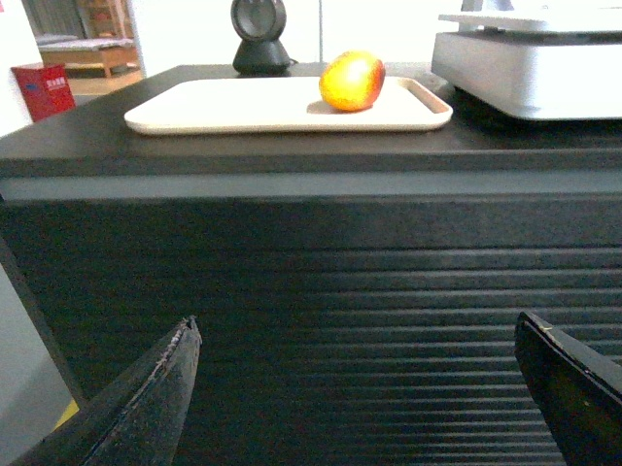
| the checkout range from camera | 355 mm. |
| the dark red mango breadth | 62 mm. |
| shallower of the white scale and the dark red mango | The white scale. |
